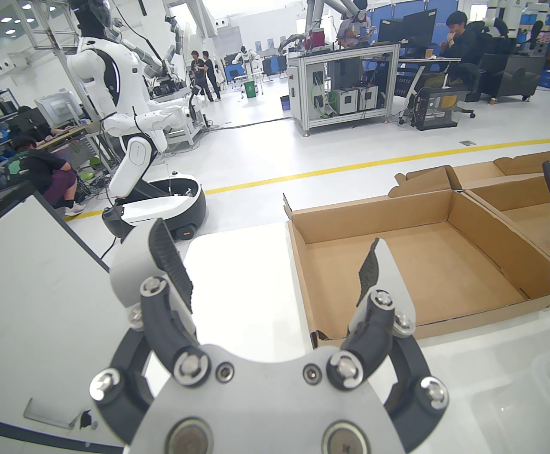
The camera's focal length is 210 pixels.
Camera-to-point at (x=193, y=245) range? In m, please. Just the number.
0.475
What's nearer the camera in this picture, the point at (x=399, y=253) or the point at (x=120, y=315)?
point at (x=399, y=253)
How far away does the point at (x=170, y=136) sit from the point where this was shot? In m, please. Just the number.
3.361
Is it the case that the point at (x=291, y=176) is closer to the camera than the point at (x=132, y=378)? Yes or no?
no
Tell me the distance between the camera and the point at (x=71, y=242). In m, please. Just the number.
0.447
Checking: how far is the point at (x=193, y=245) from the point at (x=170, y=136)? In m, please. Just the number.
3.595
